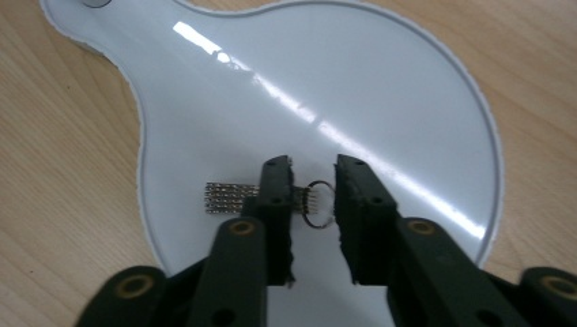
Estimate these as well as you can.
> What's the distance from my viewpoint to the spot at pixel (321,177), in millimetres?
142
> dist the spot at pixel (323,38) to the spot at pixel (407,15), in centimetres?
4.6
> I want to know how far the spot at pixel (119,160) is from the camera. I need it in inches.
6.2
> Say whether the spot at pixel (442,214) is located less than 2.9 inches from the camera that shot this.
No.
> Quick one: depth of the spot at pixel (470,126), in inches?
5.4
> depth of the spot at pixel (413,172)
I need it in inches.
5.4
